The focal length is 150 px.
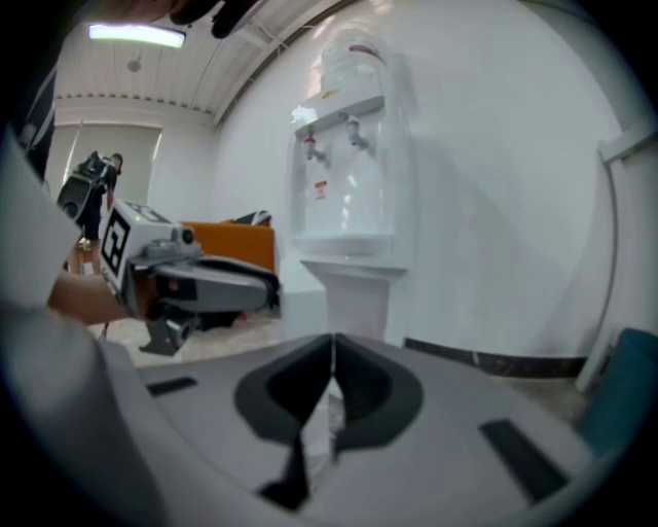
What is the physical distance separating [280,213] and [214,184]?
2.323 meters

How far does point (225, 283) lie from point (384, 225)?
0.815 ft

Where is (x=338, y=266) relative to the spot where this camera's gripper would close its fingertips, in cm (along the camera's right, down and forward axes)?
(2.0, -3.7, 22.4)

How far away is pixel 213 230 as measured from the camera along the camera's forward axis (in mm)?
658

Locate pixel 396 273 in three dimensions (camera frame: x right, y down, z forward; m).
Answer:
(0.121, 0.028, 0.281)

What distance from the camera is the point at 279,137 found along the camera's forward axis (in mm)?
885

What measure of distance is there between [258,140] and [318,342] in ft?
5.257

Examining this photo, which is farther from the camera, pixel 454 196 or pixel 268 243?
pixel 268 243

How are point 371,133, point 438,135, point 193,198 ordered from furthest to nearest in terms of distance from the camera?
point 193,198, point 438,135, point 371,133

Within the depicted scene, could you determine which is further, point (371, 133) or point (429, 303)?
point (429, 303)

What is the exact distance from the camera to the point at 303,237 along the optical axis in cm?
31.8

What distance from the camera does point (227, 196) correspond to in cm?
157.6

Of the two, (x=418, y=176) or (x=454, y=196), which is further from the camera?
(x=418, y=176)

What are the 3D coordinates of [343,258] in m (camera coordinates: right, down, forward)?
(0.021, 0.001, 0.290)

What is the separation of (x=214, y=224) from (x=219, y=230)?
3.7cm

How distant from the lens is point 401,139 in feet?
0.719

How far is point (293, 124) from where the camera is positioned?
0.339 meters

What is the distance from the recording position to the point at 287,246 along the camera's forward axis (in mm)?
382

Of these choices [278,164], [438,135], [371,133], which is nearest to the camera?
[371,133]

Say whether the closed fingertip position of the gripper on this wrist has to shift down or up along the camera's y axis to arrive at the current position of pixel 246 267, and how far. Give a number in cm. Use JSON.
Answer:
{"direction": "up", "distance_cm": 4.4}

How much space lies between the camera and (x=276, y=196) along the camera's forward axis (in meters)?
0.920

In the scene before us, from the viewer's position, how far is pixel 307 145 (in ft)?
0.975

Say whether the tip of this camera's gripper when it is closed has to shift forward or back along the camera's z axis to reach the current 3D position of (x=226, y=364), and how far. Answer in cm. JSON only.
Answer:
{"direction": "back", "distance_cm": 5.5}

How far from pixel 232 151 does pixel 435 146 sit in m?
2.198

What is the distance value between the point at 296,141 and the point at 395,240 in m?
0.363

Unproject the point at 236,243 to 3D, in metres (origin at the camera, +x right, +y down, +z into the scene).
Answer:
(-0.525, -0.082, 0.765)

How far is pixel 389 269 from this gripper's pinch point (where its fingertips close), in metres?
0.216
